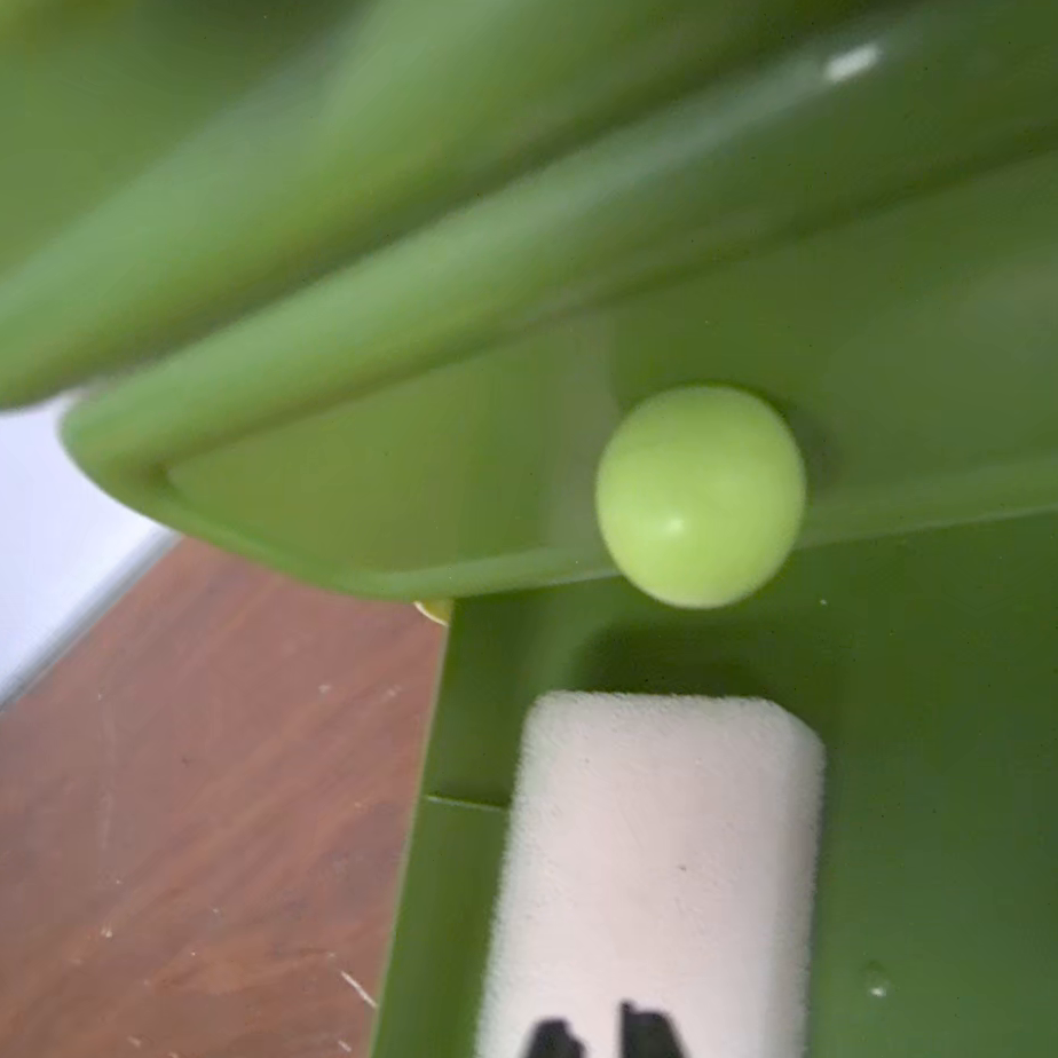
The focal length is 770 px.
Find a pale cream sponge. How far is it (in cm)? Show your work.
Pixel: (664, 823)
Edge pixels: (485, 987), (805, 1006)
Apparent size = √((805 − 485)² + (1006 − 987)²) = 321 px
True size ≈ 7.6 cm
Distance from the camera = focal length × true size / apparent size = 770 × 7.6 / 321 = 18.2 cm
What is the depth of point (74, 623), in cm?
45.4
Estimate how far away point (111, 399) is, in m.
0.094
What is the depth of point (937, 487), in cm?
10.3
